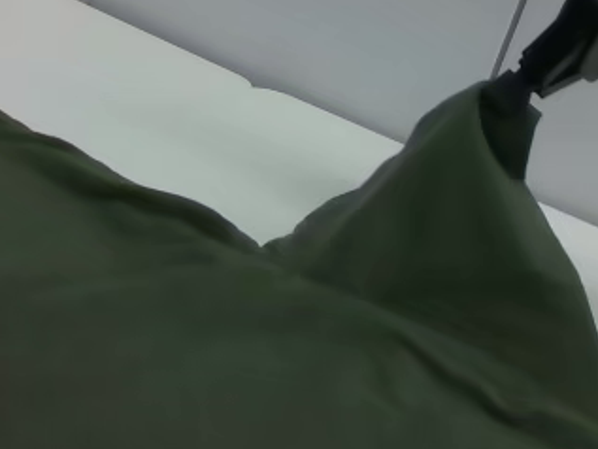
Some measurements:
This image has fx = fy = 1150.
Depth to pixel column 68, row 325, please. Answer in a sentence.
I'd say 19.6 inches.

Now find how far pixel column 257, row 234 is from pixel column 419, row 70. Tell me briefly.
Just about 12.0 inches.

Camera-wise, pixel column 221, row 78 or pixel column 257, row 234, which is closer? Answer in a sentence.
Pixel column 257, row 234 is closest.

